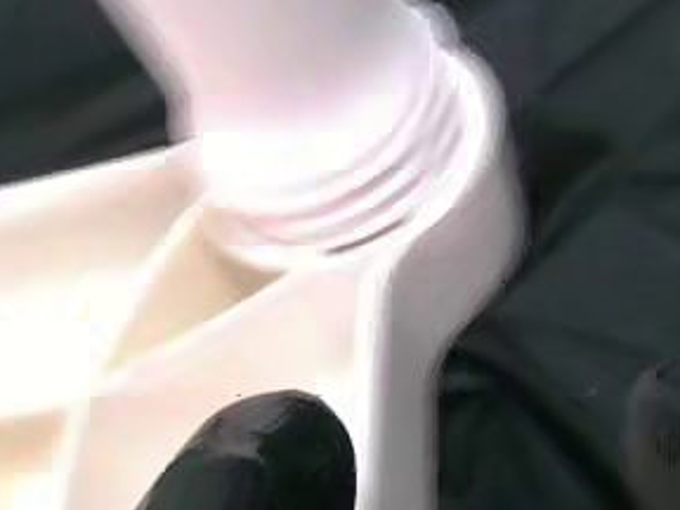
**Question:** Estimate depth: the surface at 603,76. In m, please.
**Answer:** 0.194 meters

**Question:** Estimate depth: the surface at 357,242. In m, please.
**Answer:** 0.155 meters

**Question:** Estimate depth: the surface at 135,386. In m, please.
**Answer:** 0.154 meters

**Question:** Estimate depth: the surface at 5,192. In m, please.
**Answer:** 0.201 meters

